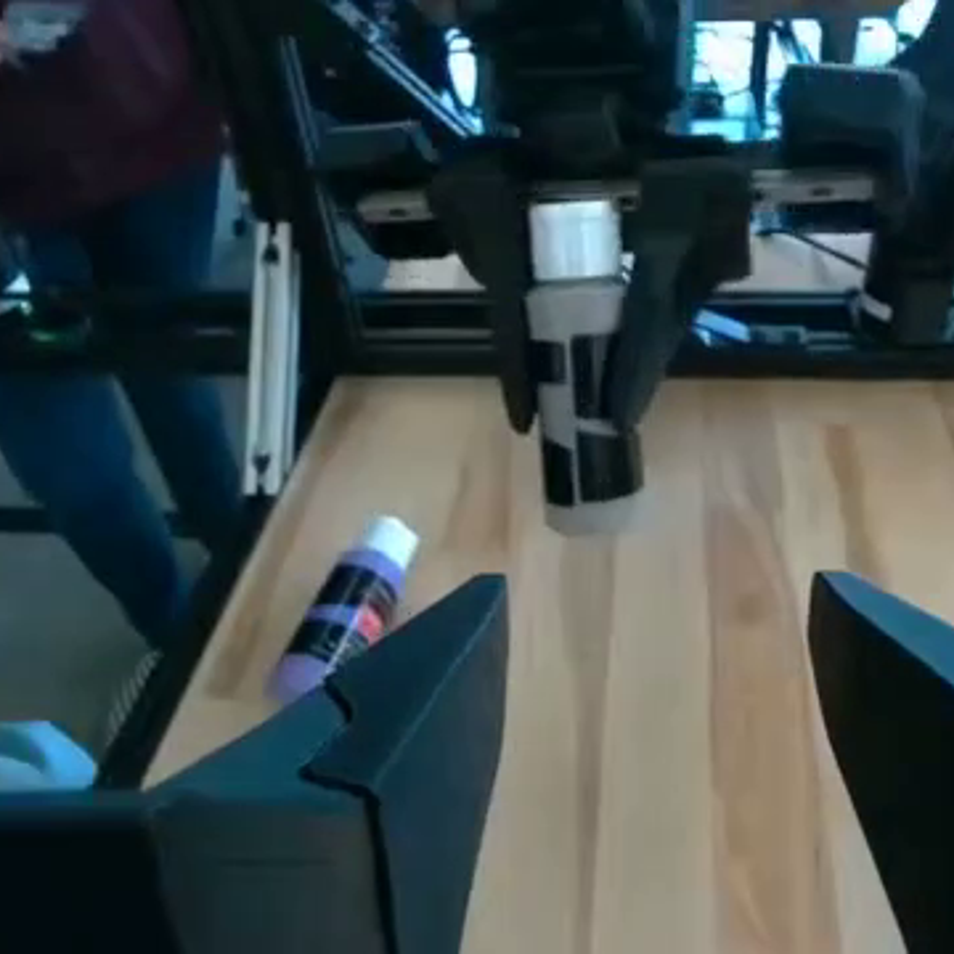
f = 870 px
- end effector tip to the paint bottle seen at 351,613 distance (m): 0.29
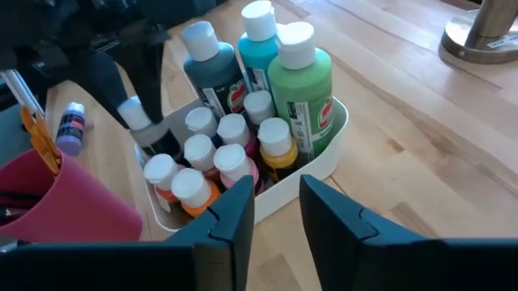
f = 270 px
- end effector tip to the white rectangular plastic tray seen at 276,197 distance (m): 0.15
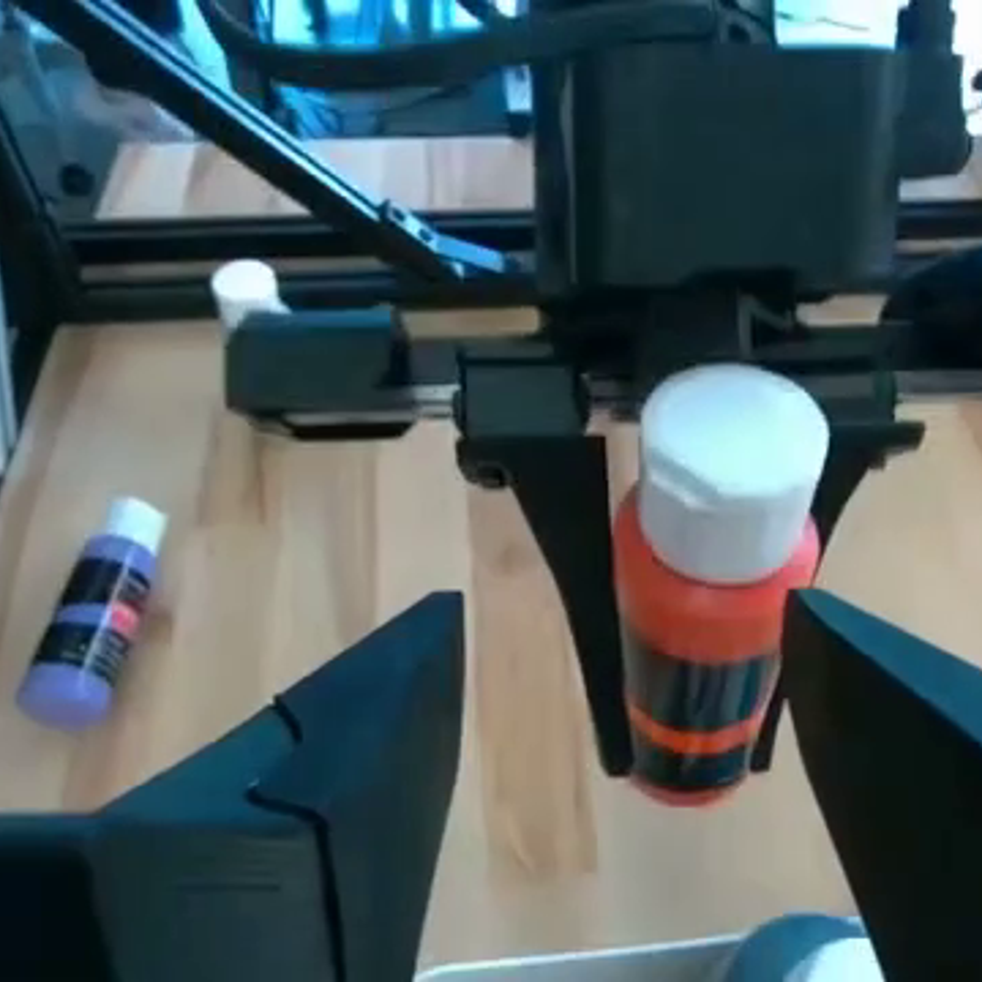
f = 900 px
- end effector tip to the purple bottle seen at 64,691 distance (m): 0.32
